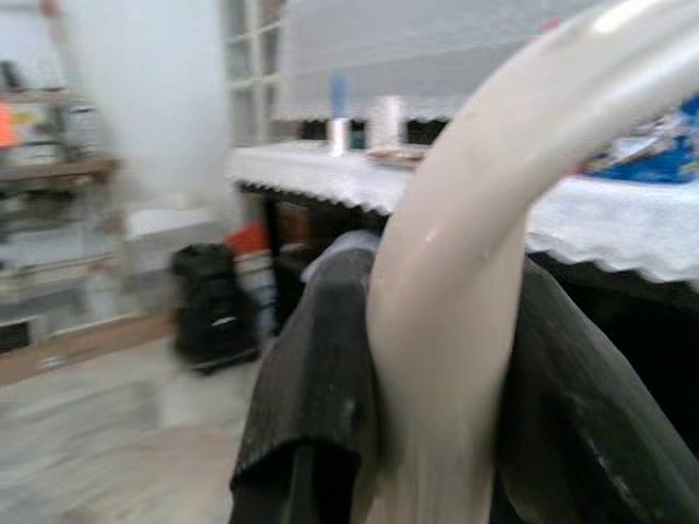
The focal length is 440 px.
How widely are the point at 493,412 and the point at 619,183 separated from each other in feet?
2.399

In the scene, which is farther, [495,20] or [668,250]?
[495,20]

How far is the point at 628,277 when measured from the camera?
2.102 feet

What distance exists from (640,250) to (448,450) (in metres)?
0.677

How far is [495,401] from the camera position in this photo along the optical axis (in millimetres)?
65

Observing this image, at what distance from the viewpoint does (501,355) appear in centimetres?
6.1

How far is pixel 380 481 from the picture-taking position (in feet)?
0.228

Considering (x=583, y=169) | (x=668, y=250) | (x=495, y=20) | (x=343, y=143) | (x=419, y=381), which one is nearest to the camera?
(x=419, y=381)

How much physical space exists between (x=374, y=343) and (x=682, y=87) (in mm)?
59

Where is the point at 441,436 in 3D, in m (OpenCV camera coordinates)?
(0.013, 0.026, 0.064)

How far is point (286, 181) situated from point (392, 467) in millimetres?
1243

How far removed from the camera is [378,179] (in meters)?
0.982

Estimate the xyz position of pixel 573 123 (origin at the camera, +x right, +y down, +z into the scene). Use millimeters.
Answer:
(32, -19, 63)

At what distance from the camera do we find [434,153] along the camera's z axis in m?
0.066

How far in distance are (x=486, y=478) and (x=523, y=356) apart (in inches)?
0.96

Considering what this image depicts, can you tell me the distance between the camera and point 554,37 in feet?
0.221

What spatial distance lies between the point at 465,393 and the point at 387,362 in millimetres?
12

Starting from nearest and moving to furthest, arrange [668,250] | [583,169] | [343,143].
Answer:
[668,250] < [583,169] < [343,143]

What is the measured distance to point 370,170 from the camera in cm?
100.2

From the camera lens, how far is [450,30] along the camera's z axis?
105.0 centimetres

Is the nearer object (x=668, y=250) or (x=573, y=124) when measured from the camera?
(x=573, y=124)

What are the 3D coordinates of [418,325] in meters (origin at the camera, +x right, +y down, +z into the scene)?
(0.009, 0.009, 0.057)

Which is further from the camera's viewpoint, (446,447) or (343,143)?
(343,143)
